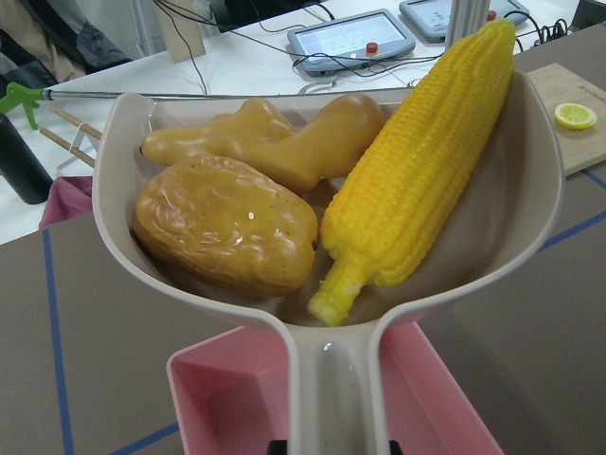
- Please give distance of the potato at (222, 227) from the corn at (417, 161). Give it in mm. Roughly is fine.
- About 88 millimetres
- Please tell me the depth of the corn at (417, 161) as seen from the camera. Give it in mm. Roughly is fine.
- About 191 millimetres
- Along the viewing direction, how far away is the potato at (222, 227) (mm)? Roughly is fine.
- About 183 millimetres
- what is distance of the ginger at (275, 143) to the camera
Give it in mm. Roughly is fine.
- About 214 millimetres
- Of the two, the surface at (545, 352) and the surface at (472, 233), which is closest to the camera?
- The surface at (472, 233)
